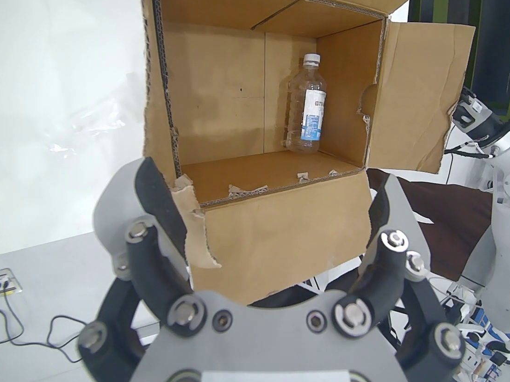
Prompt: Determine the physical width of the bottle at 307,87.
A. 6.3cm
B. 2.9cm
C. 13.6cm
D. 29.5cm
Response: A

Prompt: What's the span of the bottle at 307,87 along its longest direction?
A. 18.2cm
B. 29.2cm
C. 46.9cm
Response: A

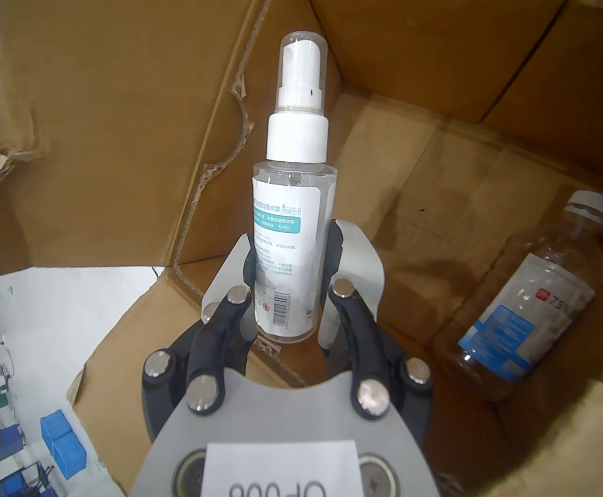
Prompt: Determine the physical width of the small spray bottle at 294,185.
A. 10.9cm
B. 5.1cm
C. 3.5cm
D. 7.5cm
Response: C

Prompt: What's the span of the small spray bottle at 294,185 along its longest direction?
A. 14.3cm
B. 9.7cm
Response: A

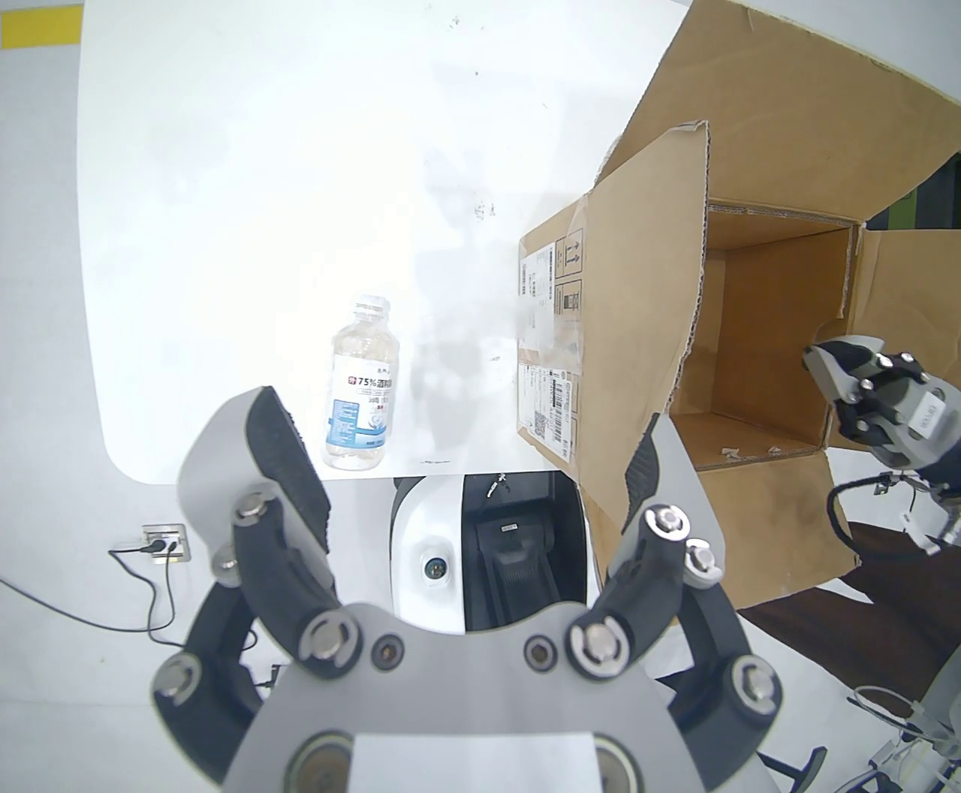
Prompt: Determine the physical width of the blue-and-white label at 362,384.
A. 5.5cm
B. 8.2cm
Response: A

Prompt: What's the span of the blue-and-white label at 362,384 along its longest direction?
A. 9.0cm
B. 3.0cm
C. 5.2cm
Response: A

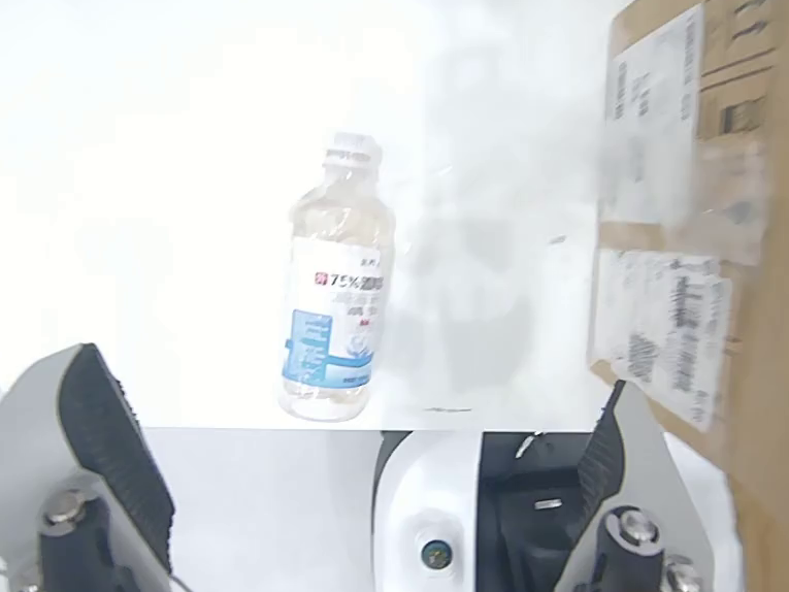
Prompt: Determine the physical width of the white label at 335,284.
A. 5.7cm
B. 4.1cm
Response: A

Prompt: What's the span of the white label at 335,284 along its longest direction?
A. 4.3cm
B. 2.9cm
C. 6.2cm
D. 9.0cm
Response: D

